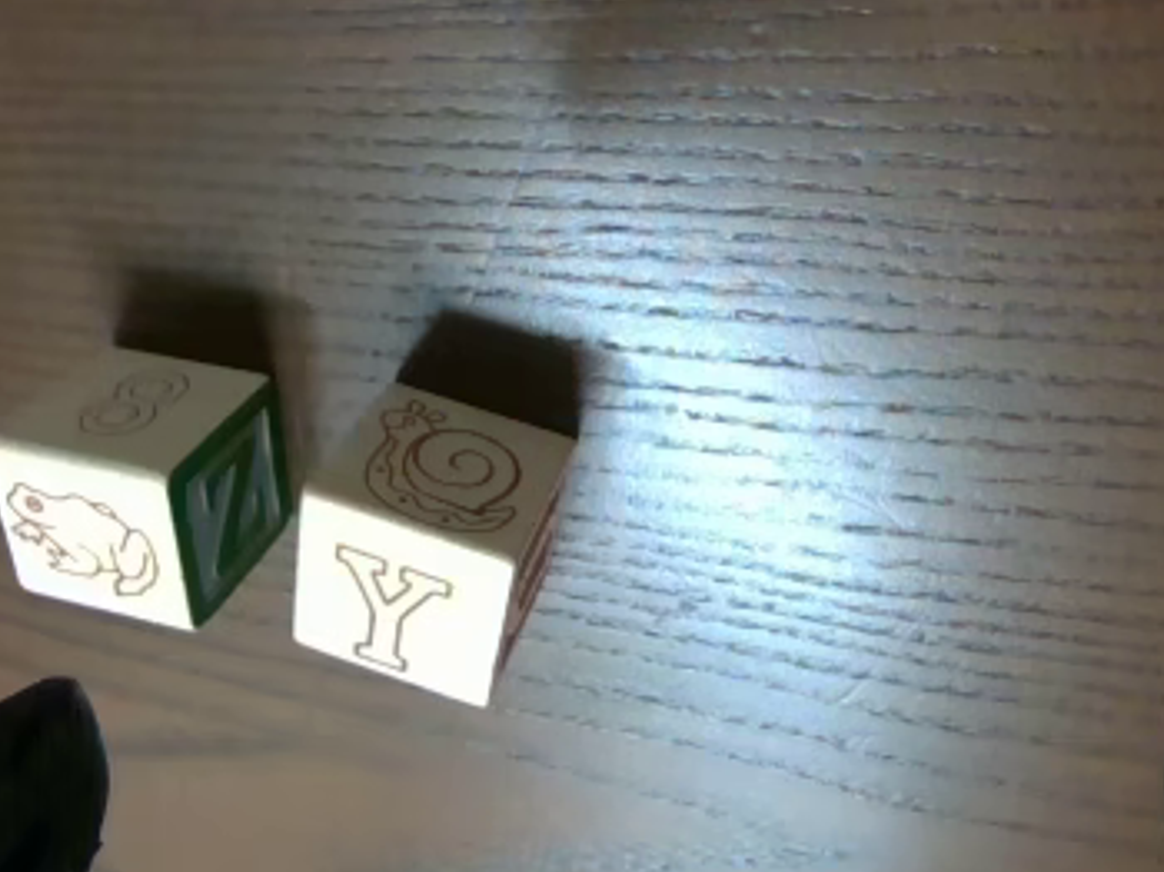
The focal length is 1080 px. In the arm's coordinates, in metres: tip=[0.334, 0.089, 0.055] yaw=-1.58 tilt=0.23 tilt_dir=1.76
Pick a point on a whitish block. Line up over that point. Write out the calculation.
Whitish block: at (430, 504)
Going straight down, the gripper lands at: (722, 409)
Gap right in the picture ≈ -0.035 m
Gap up in the picture ≈ -0.006 m
Picture right, in the arm's axes = (cos(yaw), sin(yaw)) = (cos(-1.58), sin(-1.58)) = (-0.009, -1.000)
Picture up, in the arm's axes = (-sin(yaw), cos(yaw)) = (1.000, -0.009)
Move = gap right * picture right + gap up * picture up = -0.035 * (-0.009, -1.000) + (-0.006) * (1.000, -0.009) = (-0.006, 0.035) m
Target = tip + move = (0.334, 0.089) + (-0.006, 0.035) = (0.328, 0.124) m
Length of the move = sqrt((-0.006)^2 + 0.035^2) = 0.036 m
Lined up before moving (within 0.02 m)? 0.036 >= 0.02, so no
